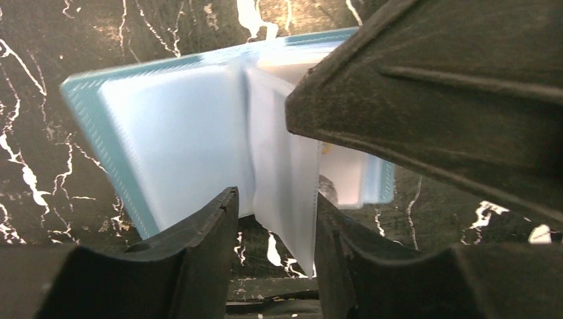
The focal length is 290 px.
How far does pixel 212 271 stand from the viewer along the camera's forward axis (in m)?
0.10

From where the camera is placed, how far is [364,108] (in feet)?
0.26

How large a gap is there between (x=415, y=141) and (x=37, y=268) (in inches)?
3.10

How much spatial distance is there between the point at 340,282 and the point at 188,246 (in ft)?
0.14

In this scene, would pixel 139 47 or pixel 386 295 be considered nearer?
pixel 386 295

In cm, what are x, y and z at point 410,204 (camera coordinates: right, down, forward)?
(8.7, 2.7, 18.6)

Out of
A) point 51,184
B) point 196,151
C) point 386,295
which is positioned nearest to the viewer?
point 386,295

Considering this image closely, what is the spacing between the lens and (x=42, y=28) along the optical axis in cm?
16.1

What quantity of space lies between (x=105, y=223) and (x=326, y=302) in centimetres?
17.1

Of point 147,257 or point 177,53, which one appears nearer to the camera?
point 147,257

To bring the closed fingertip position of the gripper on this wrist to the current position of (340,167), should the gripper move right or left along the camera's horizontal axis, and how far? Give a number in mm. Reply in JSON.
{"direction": "right", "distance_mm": 41}

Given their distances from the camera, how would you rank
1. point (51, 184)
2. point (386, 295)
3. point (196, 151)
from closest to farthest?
1. point (386, 295)
2. point (196, 151)
3. point (51, 184)

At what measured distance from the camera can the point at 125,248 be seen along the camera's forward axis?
208mm

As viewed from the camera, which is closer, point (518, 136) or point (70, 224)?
point (518, 136)

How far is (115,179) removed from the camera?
0.16 meters

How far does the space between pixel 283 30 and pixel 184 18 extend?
0.06 meters

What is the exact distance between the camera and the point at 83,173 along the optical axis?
0.19m

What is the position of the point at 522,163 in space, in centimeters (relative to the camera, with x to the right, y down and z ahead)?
(5.4, 0.0, 6.2)

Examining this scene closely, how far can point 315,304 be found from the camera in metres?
0.22

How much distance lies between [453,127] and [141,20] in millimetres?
163

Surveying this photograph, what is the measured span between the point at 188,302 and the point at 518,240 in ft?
0.72

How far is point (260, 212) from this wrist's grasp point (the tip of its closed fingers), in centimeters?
2.9

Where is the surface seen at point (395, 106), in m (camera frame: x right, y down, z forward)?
(0.031, -0.015, 0.074)

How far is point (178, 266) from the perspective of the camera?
64 mm

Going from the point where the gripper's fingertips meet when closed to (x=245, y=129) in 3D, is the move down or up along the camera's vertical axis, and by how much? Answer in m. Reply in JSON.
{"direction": "up", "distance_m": 0.036}

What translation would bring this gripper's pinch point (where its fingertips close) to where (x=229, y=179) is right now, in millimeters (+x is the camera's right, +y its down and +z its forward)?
(-25, -8, 21)

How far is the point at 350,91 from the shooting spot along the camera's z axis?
0.262 feet
